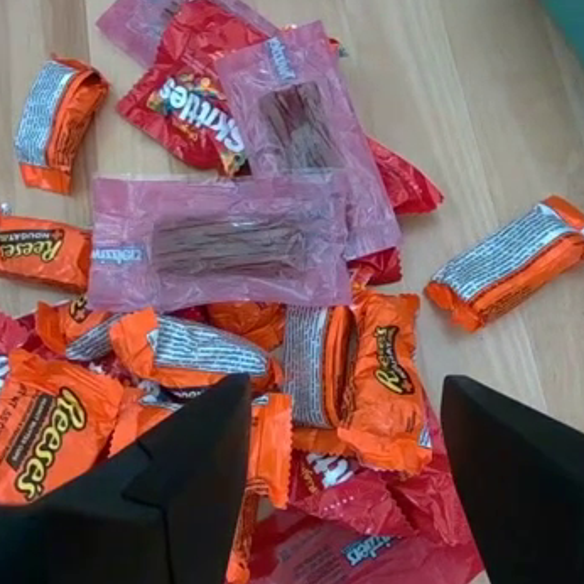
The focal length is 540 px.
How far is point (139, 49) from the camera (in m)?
0.288
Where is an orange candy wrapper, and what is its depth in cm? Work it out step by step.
Position in the image: (552, 240)
Endpoints: (497, 233), (534, 292)
Apparent span = √((534 - 497)² + (292 - 233)²) = 70 px
Actual span ≈ 3.1 cm
Depth = focal length · actual span / apparent span = 540 · 3.1 / 70 = 23.9 cm
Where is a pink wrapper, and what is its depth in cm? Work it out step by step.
Position in the image: (225, 240)
Endpoints: (93, 246), (345, 239)
Apparent span = √((345 - 93)² + (246 - 239)²) = 252 px
Actual span ≈ 10.9 cm
Depth = focal length · actual span / apparent span = 540 · 10.9 / 252 = 23.4 cm
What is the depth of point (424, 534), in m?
0.203
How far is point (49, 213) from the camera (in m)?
0.277
